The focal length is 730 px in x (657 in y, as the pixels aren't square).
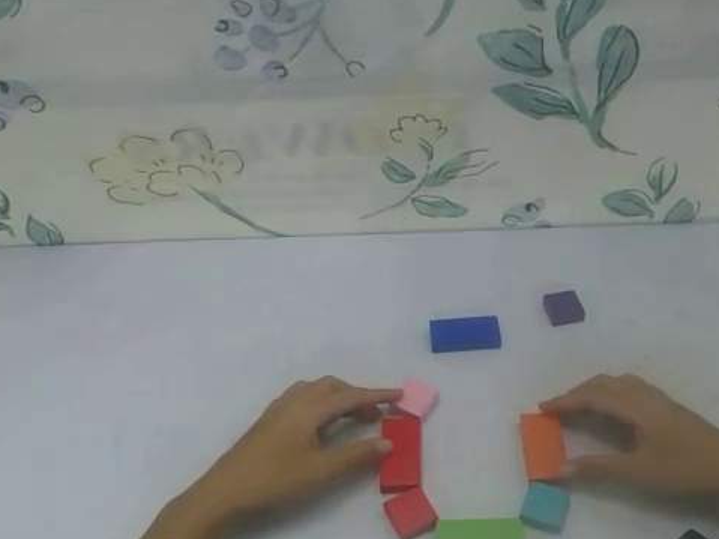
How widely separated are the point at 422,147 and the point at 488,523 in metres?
0.350

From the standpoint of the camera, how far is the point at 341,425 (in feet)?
1.898

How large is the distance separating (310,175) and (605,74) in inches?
11.04

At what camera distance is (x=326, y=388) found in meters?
0.559

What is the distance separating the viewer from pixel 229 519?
49.3cm

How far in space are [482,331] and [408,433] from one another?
0.121m

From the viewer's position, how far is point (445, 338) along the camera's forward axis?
620 mm

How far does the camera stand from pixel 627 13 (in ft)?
1.781

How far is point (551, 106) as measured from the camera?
0.611 metres

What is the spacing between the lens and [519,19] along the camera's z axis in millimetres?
540

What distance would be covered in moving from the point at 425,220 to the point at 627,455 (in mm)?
325

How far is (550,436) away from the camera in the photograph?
0.543m

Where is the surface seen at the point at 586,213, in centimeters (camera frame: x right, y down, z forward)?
(22.8, -6.2, 70.7)

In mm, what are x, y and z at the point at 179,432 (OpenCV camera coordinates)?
(-137, 140, 589)

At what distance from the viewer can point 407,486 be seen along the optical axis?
0.532 metres

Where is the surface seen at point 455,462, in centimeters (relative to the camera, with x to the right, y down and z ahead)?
(7.2, 16.0, 54.0)

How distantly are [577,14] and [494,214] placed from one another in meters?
0.233
